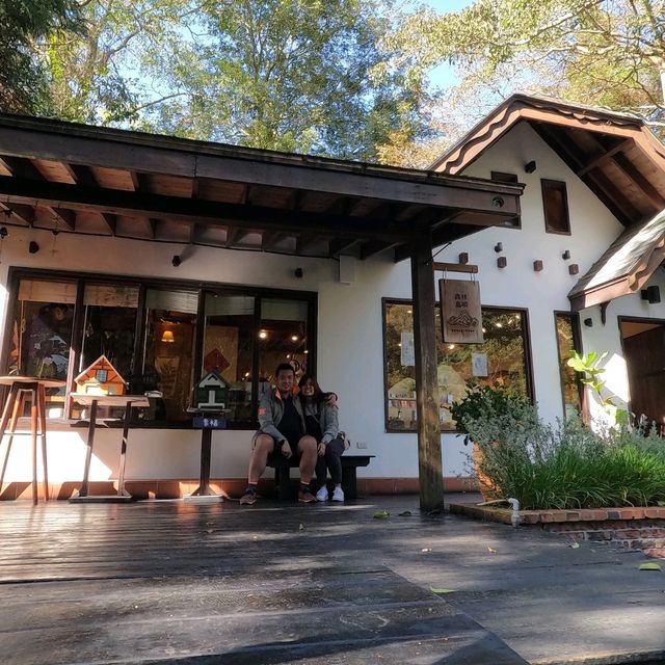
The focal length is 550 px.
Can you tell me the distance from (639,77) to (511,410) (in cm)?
1205

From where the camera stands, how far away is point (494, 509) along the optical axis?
3789 millimetres

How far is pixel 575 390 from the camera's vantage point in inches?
281

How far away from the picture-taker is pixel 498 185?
4.29 metres

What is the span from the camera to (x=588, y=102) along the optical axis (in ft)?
42.4

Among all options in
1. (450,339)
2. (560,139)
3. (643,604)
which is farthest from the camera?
(560,139)

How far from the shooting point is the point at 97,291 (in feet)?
18.7

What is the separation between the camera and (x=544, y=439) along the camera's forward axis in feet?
13.7

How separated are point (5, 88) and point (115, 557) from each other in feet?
25.4

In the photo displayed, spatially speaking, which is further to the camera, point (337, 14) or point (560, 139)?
point (337, 14)

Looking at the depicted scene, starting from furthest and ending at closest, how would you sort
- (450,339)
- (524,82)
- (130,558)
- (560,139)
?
(524,82) → (560,139) → (450,339) → (130,558)

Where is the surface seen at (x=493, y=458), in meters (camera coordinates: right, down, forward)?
(1.20, 0.95, 4.14)

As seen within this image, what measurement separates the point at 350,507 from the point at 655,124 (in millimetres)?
10987

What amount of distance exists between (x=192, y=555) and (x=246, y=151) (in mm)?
2551

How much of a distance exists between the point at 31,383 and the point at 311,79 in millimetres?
13622

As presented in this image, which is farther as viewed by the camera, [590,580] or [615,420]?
[615,420]

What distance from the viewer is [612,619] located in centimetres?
169

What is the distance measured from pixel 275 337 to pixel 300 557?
3.85 metres

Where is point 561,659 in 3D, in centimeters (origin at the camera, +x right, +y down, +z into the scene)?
(58, 82, 139)

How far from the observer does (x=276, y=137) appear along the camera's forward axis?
14.8 m

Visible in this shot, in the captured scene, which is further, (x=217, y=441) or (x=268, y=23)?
(x=268, y=23)

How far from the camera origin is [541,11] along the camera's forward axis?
32.6 ft

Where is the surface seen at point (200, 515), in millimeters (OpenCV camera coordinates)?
(-944, 1307, 3930)
